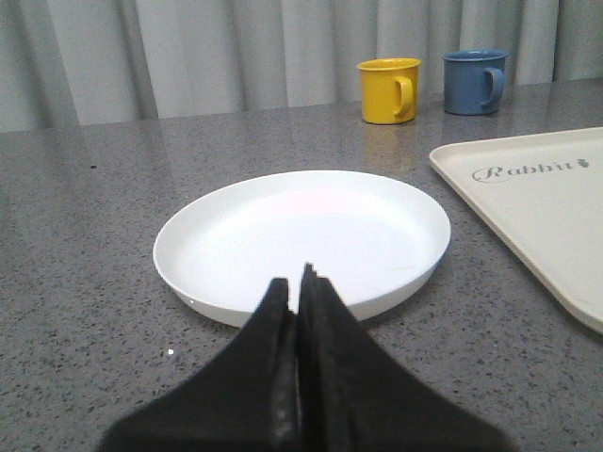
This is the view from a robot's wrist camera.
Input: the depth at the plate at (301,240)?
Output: 12.5 inches
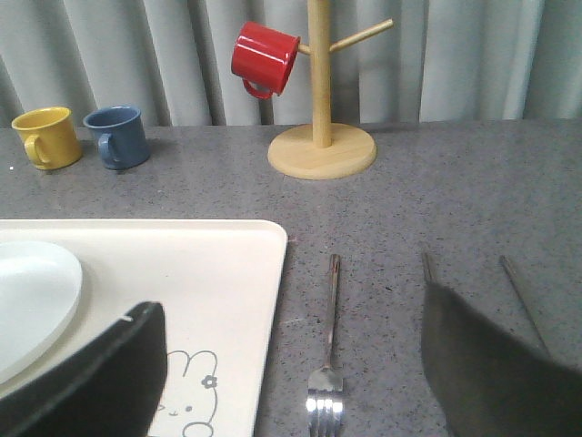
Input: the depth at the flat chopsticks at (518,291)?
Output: 15.1 inches
